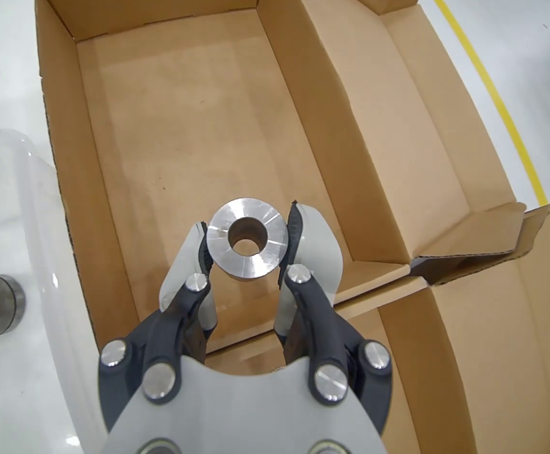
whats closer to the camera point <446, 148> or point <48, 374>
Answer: Point <48, 374>.
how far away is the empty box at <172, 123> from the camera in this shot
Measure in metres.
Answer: Around 0.208m.
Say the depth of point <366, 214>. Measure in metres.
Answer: Around 0.190m.
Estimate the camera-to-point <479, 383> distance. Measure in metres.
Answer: Around 0.171m.
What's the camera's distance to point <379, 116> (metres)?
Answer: Around 0.193m.
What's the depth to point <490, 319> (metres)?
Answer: Around 0.199m.
